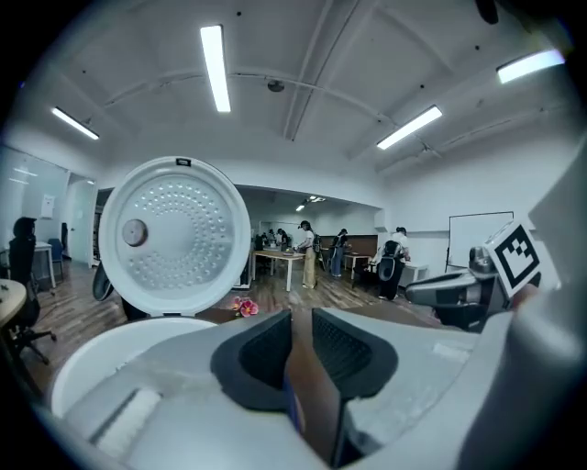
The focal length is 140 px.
Prompt: Need to know the nearer one: the spot at pixel (233,137) or the spot at pixel (388,191).
Response: the spot at pixel (233,137)

Prompt: Need to know the nearer one: the spot at pixel (306,363) or the spot at pixel (207,136).
Response: the spot at pixel (306,363)

Prompt: Need to know the nearer one: the spot at pixel (281,157) or the spot at pixel (296,121).
Response: the spot at pixel (296,121)

Prompt: How far into the scene is the spot at pixel (309,122), counting from the camera?
Response: around 7.5 ft

Prompt: what's the real distance the spot at pixel (388,191) to the spot at pixel (233,137)
Response: around 13.2 ft

